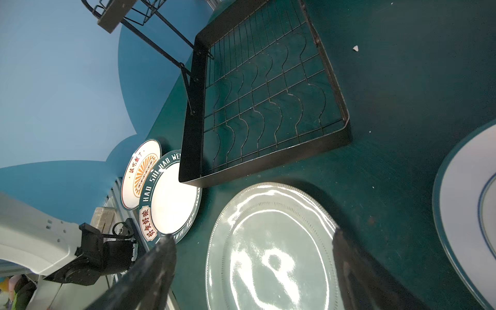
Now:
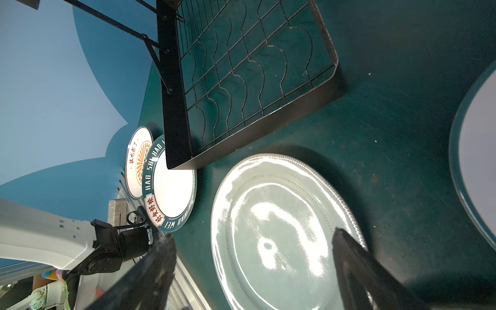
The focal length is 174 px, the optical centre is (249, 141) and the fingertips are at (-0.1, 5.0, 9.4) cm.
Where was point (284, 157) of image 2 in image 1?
[292, 189]
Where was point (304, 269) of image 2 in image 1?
[300, 300]
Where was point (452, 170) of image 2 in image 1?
[434, 218]
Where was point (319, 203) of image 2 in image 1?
[320, 235]
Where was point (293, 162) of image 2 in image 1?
[300, 194]
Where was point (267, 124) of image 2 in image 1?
[278, 158]
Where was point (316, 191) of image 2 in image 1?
[318, 223]
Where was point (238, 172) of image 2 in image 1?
[244, 196]
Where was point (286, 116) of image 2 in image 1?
[297, 153]
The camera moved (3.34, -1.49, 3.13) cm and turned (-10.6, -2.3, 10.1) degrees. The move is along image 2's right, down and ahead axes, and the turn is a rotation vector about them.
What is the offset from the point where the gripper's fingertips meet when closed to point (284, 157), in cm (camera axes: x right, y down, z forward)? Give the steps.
In image 1: (292, 189)
Lens distortion: small
Corrected for the turn = (292, 189) rotated by (10.6, 2.3, -10.1) degrees = (303, 148)
Parallax in x = 303 - 284 = 19 px
Pixels from centre = 303 - 249 = 54 px
Depth = (focal length * move right - pixels from centre * move ahead) / parallax = (174 * 3.34 - 54 * 3.13) / 19 = (581.16 - 169.02) / 19 = 412.14 / 19 = 21.7 cm
Right of the camera: about 4.4 cm
Down from the camera: about 1.8 cm
Offset = (right, down, depth) - fingertips = (4.4, 1.8, 21.7) - (-0.1, 5.0, 9.4) = (4.5, -3.2, 12.3) cm
Between the fingers? no
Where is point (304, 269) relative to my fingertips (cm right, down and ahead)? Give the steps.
In image 1: (300, 300)
Lens distortion: small
Corrected for the turn = (300, 300) rotated by (10.6, 2.3, -10.1) degrees = (322, 241)
Parallax in y = 241 - 269 = -28 px
Pixels from centre = 241 - 141 = 100 px
Depth = (focal length * move down - pixels from centre * move ahead) / parallax = (174 * (-1.49) - 100 * 3.13) / (-28) = (-259.26 - 313) / (-28) = -572.26 / (-28) = 20.4 cm
Right of the camera: about 6.4 cm
Down from the camera: about 14.0 cm
Offset = (right, down, depth) - fingertips = (6.4, 14.0, 20.4) - (-0.1, 5.0, 9.4) = (6.5, 9.0, 11.0) cm
Between the fingers? no
